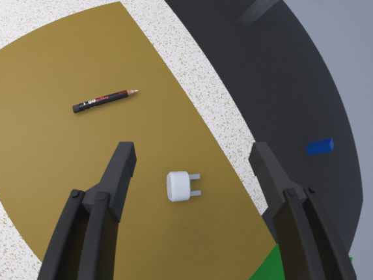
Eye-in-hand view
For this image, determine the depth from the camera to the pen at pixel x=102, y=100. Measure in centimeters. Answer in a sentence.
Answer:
The camera sees the pen at pixel x=102, y=100 at a depth of 19.7 centimeters.
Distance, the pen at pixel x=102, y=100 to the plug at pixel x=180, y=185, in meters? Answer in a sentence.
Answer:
The straight-line distance between the pen at pixel x=102, y=100 and the plug at pixel x=180, y=185 is 0.142 meters.
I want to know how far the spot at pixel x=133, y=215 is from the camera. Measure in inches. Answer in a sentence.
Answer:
The spot at pixel x=133, y=215 sits 7.8 inches from the camera.
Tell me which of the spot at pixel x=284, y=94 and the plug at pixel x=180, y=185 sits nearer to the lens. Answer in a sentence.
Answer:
Comparing the spot at pixel x=284, y=94 with the plug at pixel x=180, y=185, the nearer to the camera is the plug at pixel x=180, y=185.
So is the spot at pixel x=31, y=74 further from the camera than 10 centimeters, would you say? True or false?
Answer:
True
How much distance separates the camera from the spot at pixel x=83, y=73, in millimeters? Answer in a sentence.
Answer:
From the viewpoint of this photo, the spot at pixel x=83, y=73 is 199 millimeters away.
